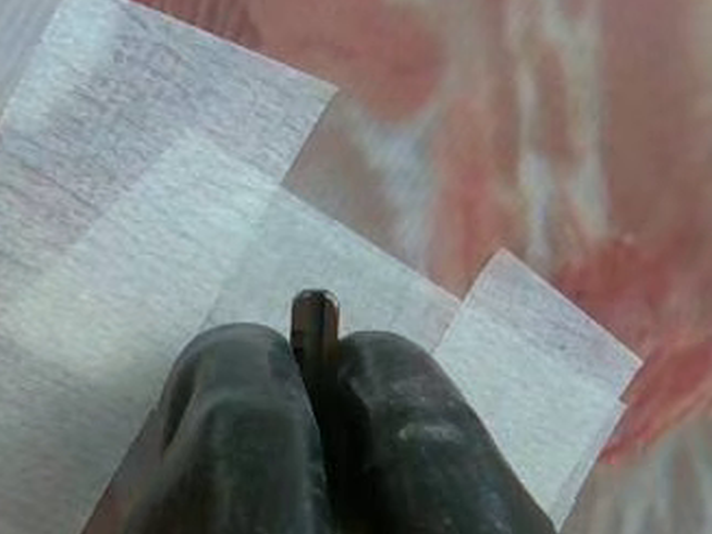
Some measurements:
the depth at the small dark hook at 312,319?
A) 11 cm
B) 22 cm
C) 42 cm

A

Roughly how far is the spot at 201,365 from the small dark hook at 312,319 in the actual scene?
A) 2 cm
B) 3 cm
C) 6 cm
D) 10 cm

A

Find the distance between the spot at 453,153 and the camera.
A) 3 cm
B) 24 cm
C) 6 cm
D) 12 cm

D

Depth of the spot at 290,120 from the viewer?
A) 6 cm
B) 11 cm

B

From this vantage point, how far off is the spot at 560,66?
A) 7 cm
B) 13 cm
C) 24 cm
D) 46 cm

B

